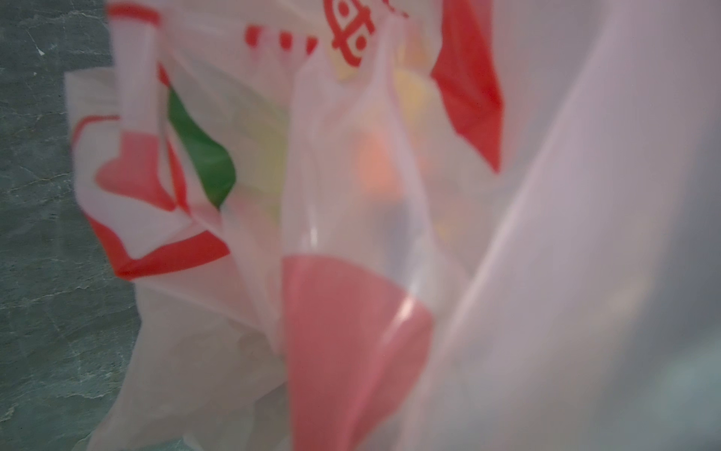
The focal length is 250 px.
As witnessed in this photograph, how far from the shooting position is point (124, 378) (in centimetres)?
15.8

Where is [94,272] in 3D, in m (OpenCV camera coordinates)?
(-0.173, 0.035, 0.165)

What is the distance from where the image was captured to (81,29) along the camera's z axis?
0.195 m

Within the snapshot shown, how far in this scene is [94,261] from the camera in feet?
0.545

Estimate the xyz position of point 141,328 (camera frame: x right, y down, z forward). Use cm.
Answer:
(-14.4, 6.9, 16.5)

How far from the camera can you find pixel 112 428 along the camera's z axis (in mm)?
151

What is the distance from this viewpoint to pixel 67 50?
18.9cm

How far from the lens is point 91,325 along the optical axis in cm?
15.8

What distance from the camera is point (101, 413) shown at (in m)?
0.151

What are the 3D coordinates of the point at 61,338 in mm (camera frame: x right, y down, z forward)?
(-181, 70, 153)

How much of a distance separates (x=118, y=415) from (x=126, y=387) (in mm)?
14

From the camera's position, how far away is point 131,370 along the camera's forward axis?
0.524 feet

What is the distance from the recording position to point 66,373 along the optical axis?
0.151 meters
